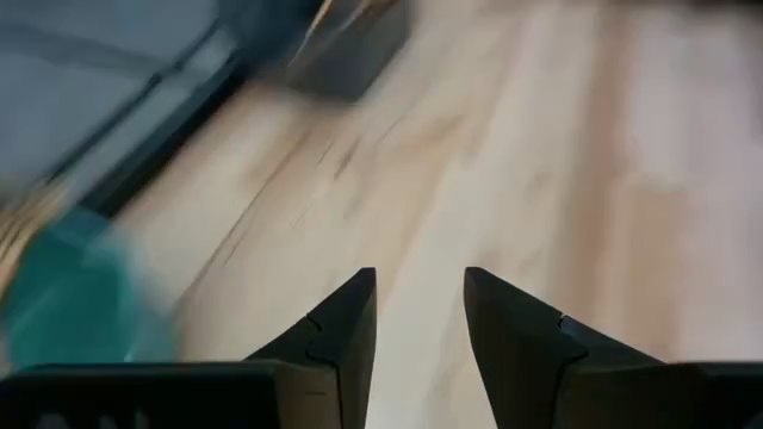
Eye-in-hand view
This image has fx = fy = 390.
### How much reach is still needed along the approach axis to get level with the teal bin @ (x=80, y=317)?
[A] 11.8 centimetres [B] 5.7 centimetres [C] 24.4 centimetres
A

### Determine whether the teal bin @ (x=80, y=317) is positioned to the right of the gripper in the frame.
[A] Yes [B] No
B

